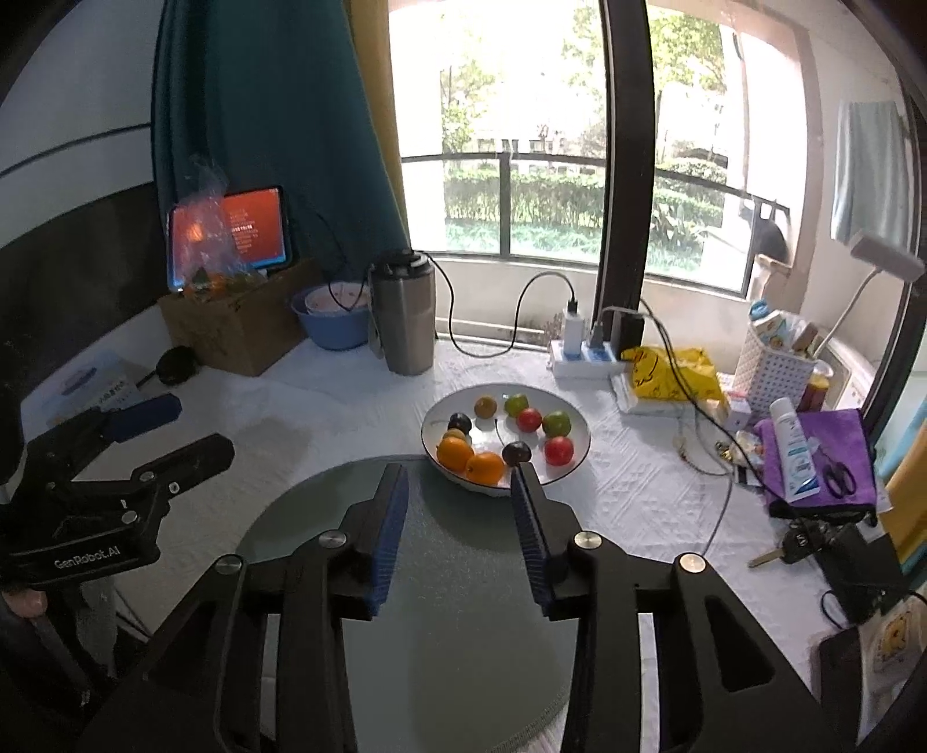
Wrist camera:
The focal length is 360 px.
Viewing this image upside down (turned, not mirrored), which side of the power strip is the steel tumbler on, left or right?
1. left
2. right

2.

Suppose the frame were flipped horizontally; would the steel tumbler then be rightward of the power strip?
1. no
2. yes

2.

